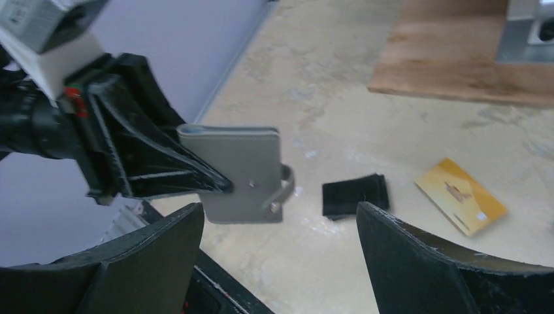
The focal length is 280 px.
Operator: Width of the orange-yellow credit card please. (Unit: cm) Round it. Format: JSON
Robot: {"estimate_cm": 6}
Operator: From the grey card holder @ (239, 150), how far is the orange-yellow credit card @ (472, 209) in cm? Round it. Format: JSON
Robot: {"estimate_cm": 30}
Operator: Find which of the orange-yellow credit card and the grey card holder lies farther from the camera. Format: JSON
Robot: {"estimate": "orange-yellow credit card"}
